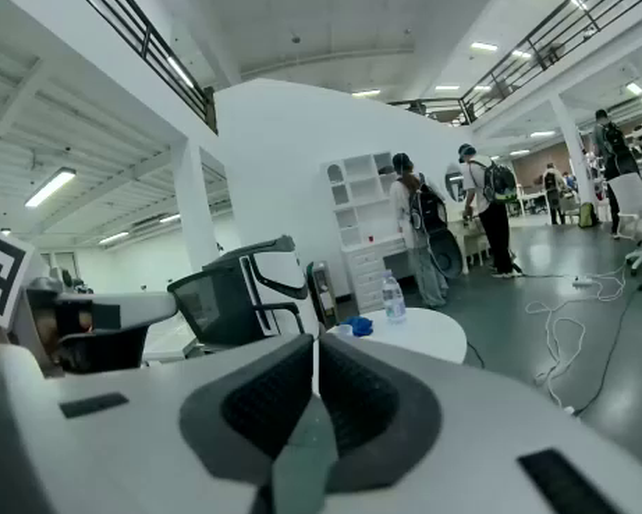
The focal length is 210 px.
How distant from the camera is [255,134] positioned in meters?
2.58

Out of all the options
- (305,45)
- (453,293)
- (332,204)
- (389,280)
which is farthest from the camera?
(305,45)

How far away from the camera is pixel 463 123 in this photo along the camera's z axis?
4319 mm

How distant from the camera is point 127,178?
2.17 meters

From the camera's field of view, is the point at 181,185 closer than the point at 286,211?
Yes

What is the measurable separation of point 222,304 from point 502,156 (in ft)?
22.90

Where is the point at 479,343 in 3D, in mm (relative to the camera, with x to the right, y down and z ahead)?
(1131, 649, 1273)

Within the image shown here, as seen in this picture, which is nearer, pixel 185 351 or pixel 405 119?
pixel 185 351

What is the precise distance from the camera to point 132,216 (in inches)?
145.08

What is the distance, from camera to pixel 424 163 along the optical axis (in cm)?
268.5

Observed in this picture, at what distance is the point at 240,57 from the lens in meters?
3.72

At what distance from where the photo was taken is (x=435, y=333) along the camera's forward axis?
0.58m

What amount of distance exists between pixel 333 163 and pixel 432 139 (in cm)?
165.8

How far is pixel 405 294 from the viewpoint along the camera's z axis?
99.90 inches

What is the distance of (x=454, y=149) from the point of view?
2.71m

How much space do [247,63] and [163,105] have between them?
4566 millimetres

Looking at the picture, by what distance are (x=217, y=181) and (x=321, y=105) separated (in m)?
2.55

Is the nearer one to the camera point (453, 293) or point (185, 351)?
point (185, 351)

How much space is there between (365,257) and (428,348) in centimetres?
177.9

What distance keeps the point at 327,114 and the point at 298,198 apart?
130.9 cm

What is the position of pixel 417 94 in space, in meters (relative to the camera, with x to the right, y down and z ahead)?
(3.064, -4.989, 5.039)

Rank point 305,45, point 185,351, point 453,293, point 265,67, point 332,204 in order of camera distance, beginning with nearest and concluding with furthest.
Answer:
point 185,351
point 453,293
point 332,204
point 305,45
point 265,67

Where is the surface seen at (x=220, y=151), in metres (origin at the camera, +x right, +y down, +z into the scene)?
(-1.423, -1.467, 2.537)
